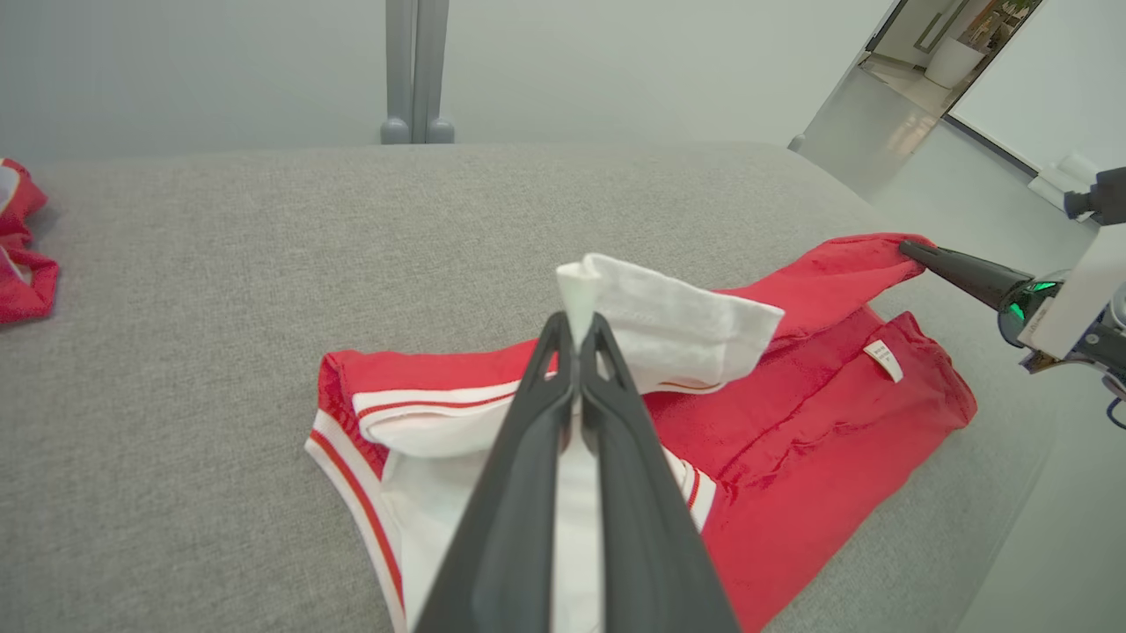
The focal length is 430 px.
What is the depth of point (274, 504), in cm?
16.5
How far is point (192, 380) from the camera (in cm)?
18.5
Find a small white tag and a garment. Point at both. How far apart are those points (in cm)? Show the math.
Small white tag: pixel (877, 350), depth: about 31.4 cm
Garment: pixel (795, 445), depth: about 24.4 cm
Gap across the image: about 11.1 cm
Depth gap = 31.4 - 24.4 = 7.0 cm
Distance = sqrt(gap across the image^2 + depth gap^2) = sqrt(11.1^2 + 7.0^2) = 13.1 cm
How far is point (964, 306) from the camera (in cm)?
46.0
